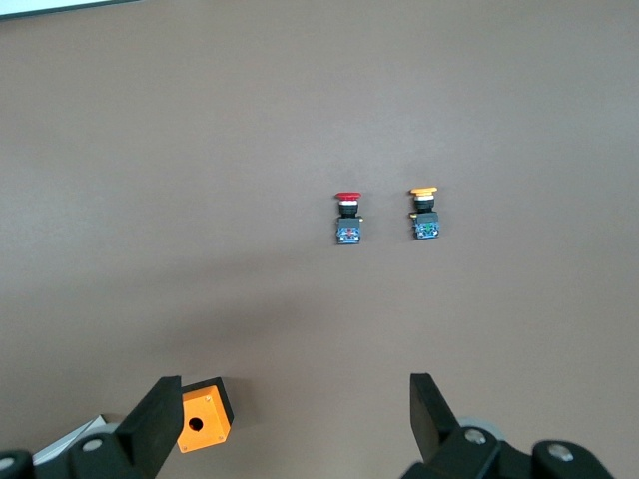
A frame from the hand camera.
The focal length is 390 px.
How much distance separates the camera from the surface at 275,412? Reply in plain English.
Along the camera's viewing axis, the surface at 275,412 is 0.641 m out.

Distance of the surface at 93,374 from the lens? Reply in plain English.
The surface at 93,374 has a depth from the camera of 0.633 m.

which of the surface at 151,319 and the surface at 486,434 does the camera see from farther away
Reply in plain English.
Of the surface at 151,319 and the surface at 486,434, the one farther from the camera is the surface at 151,319.

Tell me how far into the scene the surface at 242,51 sits, measured from the camera. Reply in plain English.
In this image, the depth of the surface at 242,51 is roughly 0.581 m.

How far from the camera would you say the surface at 166,95 is? Reply in plain English.
The range from the camera to the surface at 166,95 is 0.587 m.

